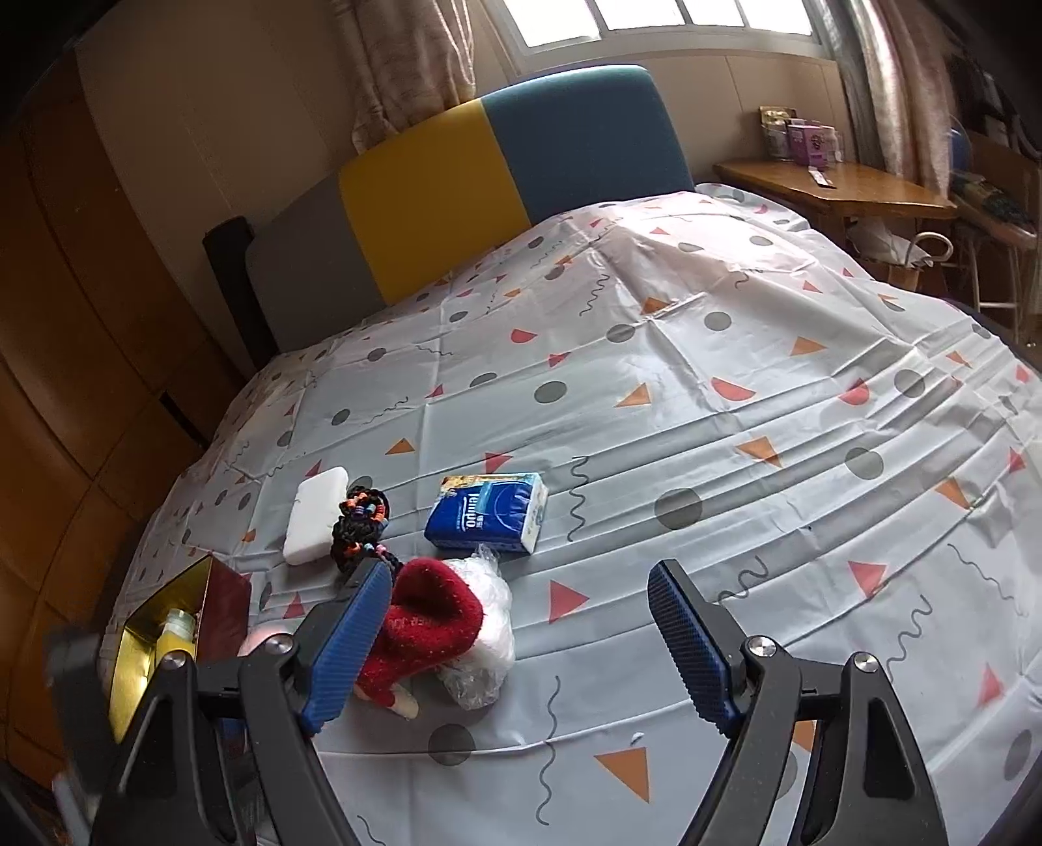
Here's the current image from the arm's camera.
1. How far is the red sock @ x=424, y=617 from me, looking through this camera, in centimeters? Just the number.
17
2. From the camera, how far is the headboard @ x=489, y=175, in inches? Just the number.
27
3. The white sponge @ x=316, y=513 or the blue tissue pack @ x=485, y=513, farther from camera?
white sponge
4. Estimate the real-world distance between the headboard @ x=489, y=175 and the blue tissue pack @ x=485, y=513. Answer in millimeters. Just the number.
757
